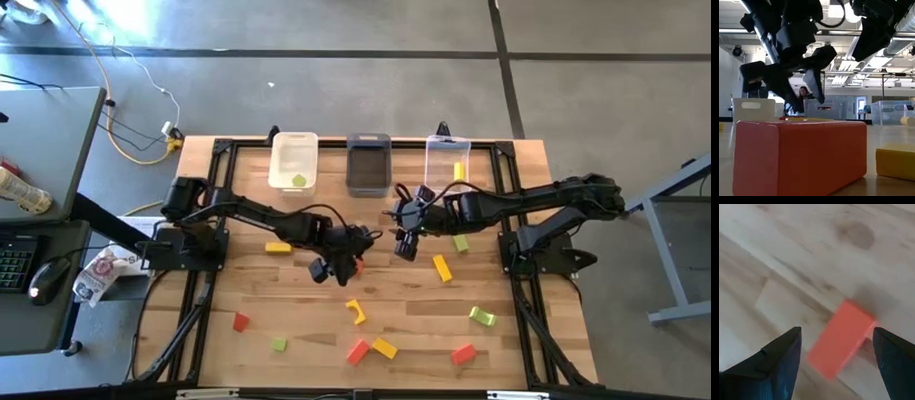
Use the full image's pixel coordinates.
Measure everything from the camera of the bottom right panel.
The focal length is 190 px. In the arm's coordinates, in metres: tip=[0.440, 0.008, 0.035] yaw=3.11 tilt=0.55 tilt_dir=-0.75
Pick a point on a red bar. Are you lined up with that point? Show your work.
Red bar: at (839, 345)
Going straight down, the gripper lands at: (855, 330)
Gap right in the image ≈ -0.012 m
Gap up in the image ≈ -0.012 m
Image right, in the arm's axes = (cos(yaw), sin(yaw)) = (cos(3.11), sin(3.11)) = (-1.000, 0.032)
Image up, in the arm's axes = (-sin(yaw), cos(yaw)) = (-0.032, -1.000)
Move = gap right × image right + gap up × image up = -0.012 × (-1.000, 0.032) + (-0.012) × (-0.032, -1.000) = (0.012, 0.012) m
Goal = tip + move = (0.440, 0.008) + (0.012, 0.012) = (0.452, 0.020) m
Distance to move = √(0.012² + 0.012²) = 0.017 m
Lined up (within 0.02 m)? 0.017 < 0.02, so yes
